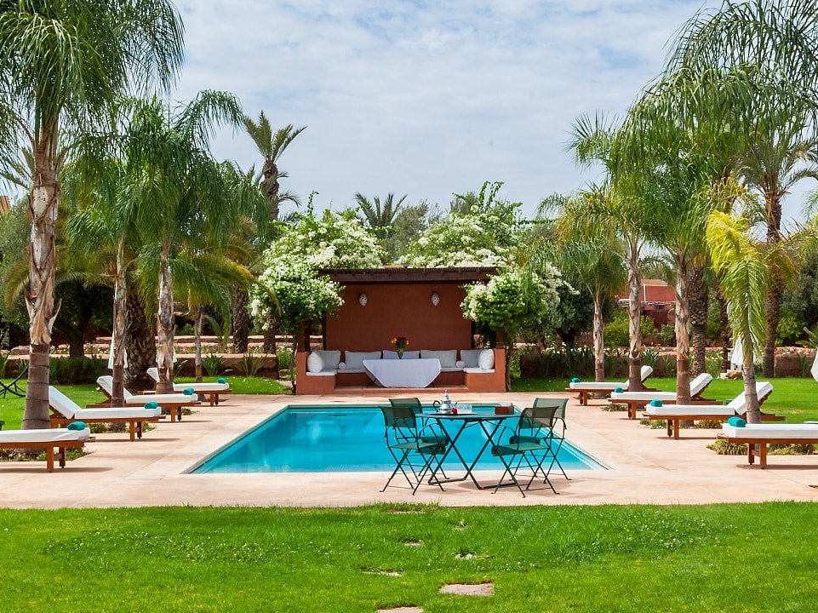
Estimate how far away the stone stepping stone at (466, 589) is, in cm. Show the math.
Edges: (439, 589), (494, 589)
Real size ≈ 32.0 cm
Apparent size = 494 - 439 = 55 px
Focal length ≈ 1010 px
Depth = focal length × real size / apparent size = 1010 × 32.0 / 55 = 587.6 cm
